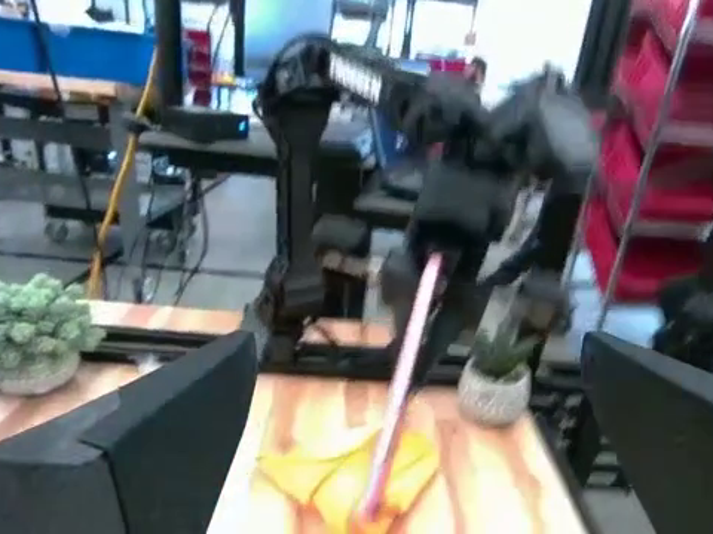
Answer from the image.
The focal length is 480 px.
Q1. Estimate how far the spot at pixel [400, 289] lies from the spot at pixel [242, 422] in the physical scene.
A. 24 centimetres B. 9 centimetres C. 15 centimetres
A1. A. 24 centimetres

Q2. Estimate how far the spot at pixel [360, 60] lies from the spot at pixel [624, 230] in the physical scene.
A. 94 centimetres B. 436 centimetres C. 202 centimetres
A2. C. 202 centimetres

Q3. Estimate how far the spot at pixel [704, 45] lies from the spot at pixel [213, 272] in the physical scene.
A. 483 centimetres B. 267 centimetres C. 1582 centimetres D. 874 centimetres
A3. B. 267 centimetres

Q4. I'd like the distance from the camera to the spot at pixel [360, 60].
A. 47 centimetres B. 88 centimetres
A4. A. 47 centimetres

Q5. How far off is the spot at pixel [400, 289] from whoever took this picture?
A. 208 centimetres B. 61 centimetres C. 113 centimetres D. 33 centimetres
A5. D. 33 centimetres

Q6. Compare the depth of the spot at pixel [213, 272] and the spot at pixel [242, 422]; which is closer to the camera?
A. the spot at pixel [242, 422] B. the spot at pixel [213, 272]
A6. A. the spot at pixel [242, 422]

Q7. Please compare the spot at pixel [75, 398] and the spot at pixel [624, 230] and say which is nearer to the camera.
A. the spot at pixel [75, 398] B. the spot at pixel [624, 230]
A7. A. the spot at pixel [75, 398]

